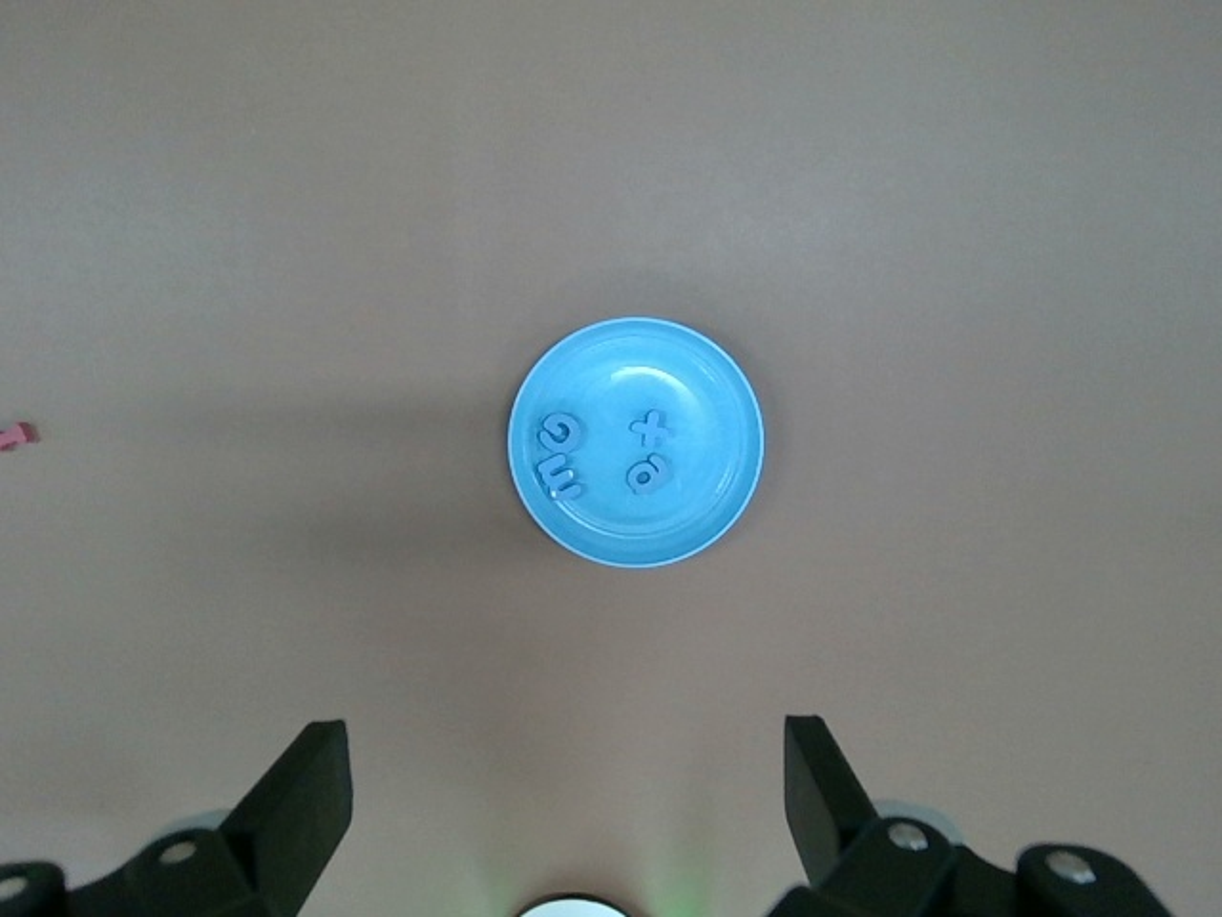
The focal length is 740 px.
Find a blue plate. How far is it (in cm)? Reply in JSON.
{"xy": [634, 419], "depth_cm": 58.9}
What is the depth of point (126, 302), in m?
0.58
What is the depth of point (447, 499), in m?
0.61
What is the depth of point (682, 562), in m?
0.62
